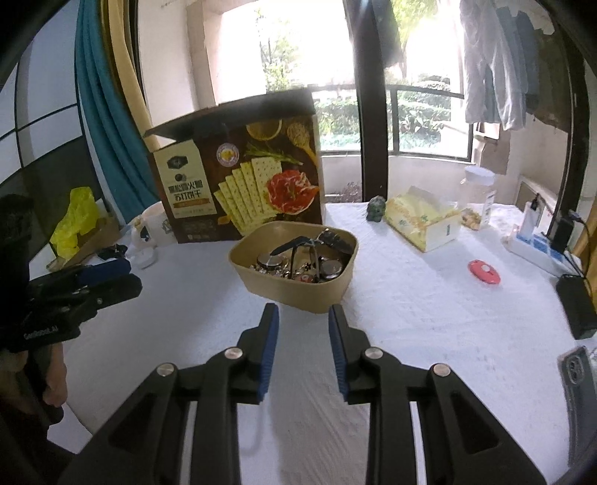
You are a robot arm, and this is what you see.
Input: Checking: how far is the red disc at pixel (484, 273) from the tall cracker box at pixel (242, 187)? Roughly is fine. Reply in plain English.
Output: roughly 41 cm
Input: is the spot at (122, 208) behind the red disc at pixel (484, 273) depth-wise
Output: Yep.
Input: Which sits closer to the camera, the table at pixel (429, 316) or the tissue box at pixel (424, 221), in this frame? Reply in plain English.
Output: Closer: the table
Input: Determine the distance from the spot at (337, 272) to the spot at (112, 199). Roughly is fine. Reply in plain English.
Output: Around 76 cm.
